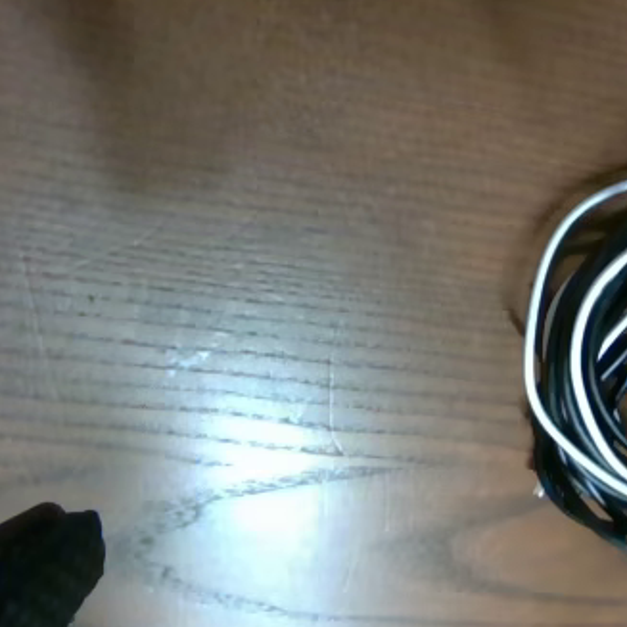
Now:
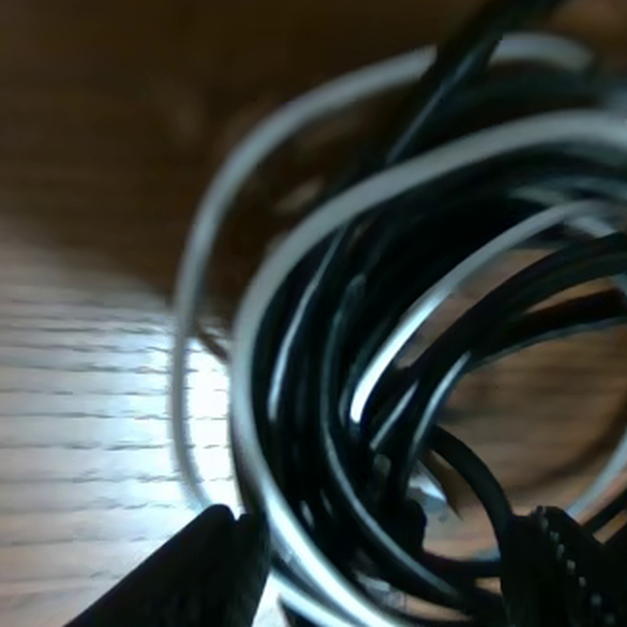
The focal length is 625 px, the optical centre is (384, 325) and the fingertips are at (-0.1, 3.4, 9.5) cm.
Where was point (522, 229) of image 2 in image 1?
out of view
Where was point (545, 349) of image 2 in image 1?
out of view
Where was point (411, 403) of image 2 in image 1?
out of view
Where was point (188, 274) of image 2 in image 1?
[541, 276]
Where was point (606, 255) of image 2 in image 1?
out of view
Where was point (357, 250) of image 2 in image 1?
[622, 269]
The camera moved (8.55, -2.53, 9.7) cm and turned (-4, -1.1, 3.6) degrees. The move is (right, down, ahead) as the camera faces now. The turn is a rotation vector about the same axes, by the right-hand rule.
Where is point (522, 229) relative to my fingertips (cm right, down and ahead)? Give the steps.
In image 1: out of view, so can't triangulate
Depth ~ 11.3 cm
Right of the camera = (x - centre x) * depth / focal length = (522 - 384) * 11.3 / 625 = 2.5 cm
Down from the camera = (y - centre y) * depth / focal length = (229 - 325) * 11.3 / 625 = -1.7 cm
From the fingertips = (right, down, depth) - fingertips = (2.5, -1.7, 11.3) - (-0.1, 3.4, 9.5) = (2.6, -5.1, 1.8) cm
Between the fingers? no
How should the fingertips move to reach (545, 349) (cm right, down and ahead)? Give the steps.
In image 1: out of view, so can't triangulate
Depth ~ 14.2 cm
Right of the camera = (x - centre x) * depth / focal length = (545 - 384) * 14.2 / 625 = 3.7 cm
Down from the camera = (y - centre y) * depth / focal length = (349 - 325) * 14.2 / 625 = 0.5 cm
From the fingertips = (right, down, depth) - fingertips = (3.7, 0.5, 14.2) - (-0.1, 3.4, 9.5) = (3.8, -2.9, 4.7) cm
Between the fingers? no
